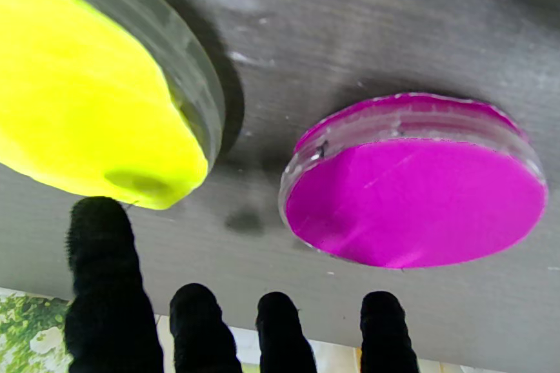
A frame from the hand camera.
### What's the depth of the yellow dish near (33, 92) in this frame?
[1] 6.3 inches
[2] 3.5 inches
2

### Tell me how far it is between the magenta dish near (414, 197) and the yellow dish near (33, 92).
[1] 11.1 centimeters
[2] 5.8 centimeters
1

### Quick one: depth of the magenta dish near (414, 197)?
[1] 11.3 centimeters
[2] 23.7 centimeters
1

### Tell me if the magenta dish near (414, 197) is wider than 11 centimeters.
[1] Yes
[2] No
2

